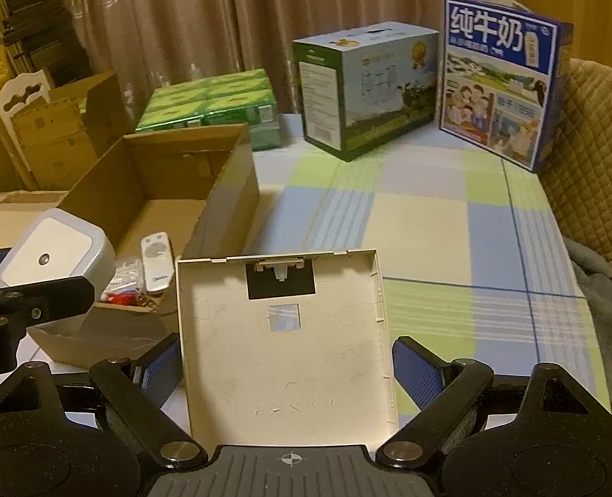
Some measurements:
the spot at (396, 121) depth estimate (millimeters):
690
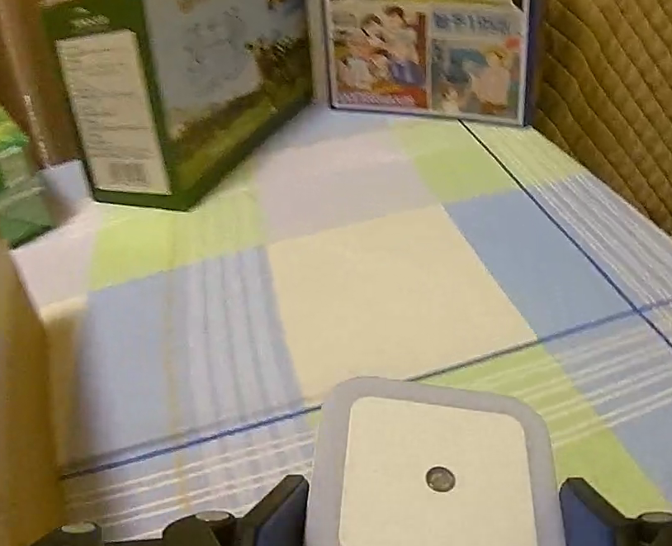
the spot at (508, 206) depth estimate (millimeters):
489
